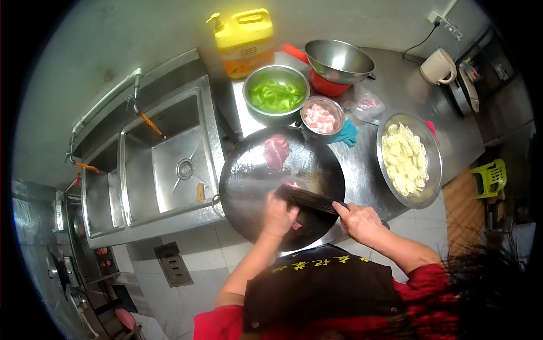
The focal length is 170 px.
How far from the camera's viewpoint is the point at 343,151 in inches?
22.25

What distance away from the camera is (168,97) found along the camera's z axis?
614mm

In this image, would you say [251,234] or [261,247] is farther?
[251,234]

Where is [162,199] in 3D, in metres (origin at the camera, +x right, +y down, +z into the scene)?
(-0.598, 0.113, 0.768)

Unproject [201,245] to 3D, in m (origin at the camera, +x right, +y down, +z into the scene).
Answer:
(-0.596, 0.539, 1.232)

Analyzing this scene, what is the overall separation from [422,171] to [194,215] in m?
0.878

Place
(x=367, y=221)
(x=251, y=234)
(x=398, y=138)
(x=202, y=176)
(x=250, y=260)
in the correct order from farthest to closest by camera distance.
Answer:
(x=202, y=176), (x=398, y=138), (x=251, y=234), (x=250, y=260), (x=367, y=221)

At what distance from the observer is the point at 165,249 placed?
3.966ft

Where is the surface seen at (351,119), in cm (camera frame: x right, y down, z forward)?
(28.0, -21.8, 57.7)

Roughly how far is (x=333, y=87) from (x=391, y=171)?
37.1 cm

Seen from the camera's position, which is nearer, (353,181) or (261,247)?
(261,247)

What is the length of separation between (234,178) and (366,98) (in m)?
0.565

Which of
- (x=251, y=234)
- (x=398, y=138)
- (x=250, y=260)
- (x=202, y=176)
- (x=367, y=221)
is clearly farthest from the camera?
(x=202, y=176)

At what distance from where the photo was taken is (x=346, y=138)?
55.6 cm

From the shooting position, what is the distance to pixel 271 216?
1.383 ft

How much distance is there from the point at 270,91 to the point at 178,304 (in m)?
1.804

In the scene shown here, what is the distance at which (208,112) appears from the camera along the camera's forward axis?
1.919 ft

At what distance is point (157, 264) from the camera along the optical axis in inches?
46.08

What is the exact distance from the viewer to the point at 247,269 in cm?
37.6

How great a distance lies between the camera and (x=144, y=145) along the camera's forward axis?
2.517 feet

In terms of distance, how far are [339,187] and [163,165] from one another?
0.871m

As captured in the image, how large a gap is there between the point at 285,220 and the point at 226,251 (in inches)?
41.29
